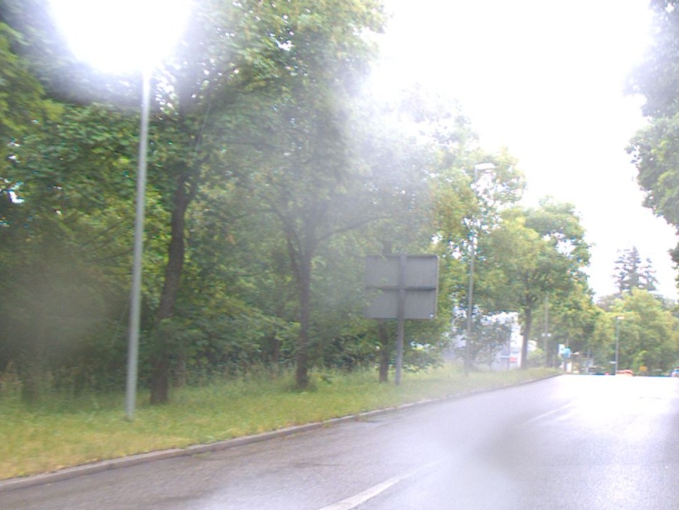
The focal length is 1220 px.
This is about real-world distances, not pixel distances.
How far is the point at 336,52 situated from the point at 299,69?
4258 mm

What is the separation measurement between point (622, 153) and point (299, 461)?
23176mm

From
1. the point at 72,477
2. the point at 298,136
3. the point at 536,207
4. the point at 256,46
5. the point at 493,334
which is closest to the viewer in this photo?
the point at 72,477

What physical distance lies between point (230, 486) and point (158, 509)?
2061mm

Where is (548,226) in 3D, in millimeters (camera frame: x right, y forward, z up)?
(12840, 74645, 1637)

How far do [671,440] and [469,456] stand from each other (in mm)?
5428

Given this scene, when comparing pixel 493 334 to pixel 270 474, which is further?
pixel 493 334

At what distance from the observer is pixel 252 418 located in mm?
21719

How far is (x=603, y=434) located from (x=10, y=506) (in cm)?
1271

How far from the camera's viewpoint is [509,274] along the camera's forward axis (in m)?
63.7

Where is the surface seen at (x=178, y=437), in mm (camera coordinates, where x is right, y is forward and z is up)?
(-2298, 17387, -2493)

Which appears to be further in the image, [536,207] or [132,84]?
[536,207]

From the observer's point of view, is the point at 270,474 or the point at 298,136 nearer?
the point at 270,474

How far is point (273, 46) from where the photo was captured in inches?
839

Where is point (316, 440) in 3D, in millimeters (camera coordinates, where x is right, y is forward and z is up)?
(-379, 19713, -2882)

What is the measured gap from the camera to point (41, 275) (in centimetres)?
3793

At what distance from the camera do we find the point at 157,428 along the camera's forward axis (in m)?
18.0

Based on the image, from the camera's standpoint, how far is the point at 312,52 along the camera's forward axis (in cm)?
2207

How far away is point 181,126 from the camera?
22744mm

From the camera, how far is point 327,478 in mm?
14036

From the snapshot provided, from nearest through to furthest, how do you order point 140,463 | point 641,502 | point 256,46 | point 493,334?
point 641,502, point 140,463, point 256,46, point 493,334

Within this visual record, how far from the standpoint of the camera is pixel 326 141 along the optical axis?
2388 cm

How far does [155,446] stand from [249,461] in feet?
4.33
